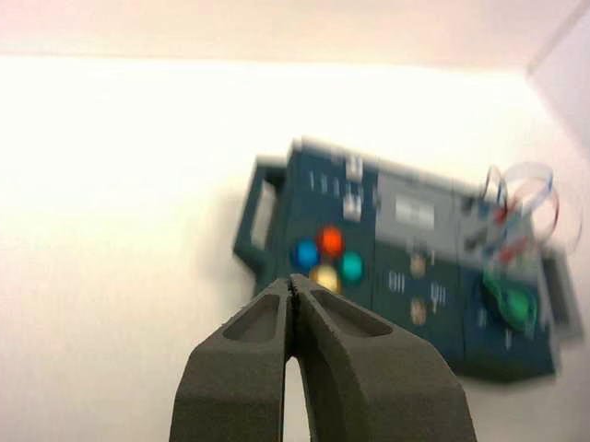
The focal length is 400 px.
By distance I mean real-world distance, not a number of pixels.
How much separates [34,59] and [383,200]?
547 millimetres

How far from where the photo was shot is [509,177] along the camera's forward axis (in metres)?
0.703

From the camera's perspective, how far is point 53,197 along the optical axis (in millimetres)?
466

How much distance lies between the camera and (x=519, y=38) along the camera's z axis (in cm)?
76.2

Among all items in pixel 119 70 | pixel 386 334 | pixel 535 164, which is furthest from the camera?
pixel 535 164

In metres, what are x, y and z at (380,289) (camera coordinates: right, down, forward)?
(0.087, 0.071, 0.420)

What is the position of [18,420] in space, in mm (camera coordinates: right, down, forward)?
(-254, 184, 344)

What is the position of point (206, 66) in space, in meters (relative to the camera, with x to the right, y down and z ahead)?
(-0.148, -0.257, 0.654)

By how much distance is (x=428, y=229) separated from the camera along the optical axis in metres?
0.479

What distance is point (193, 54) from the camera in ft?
2.054

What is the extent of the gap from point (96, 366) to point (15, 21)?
18.64 inches

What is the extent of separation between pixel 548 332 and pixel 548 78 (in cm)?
58.1

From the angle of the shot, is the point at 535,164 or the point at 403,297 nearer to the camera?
the point at 403,297

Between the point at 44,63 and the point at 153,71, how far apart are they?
0.522 ft

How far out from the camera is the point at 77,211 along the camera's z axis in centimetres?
46.5

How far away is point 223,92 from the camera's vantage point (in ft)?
2.082

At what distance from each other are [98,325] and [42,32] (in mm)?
425

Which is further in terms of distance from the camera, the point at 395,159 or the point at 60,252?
the point at 395,159

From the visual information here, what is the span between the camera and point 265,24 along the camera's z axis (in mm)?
611

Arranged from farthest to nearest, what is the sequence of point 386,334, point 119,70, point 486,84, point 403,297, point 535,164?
point 486,84 > point 535,164 > point 119,70 > point 403,297 > point 386,334

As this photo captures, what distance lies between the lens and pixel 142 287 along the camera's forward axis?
1.440 feet

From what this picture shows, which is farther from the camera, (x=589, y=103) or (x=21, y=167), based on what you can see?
(x=589, y=103)

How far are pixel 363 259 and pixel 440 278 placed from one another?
88 millimetres
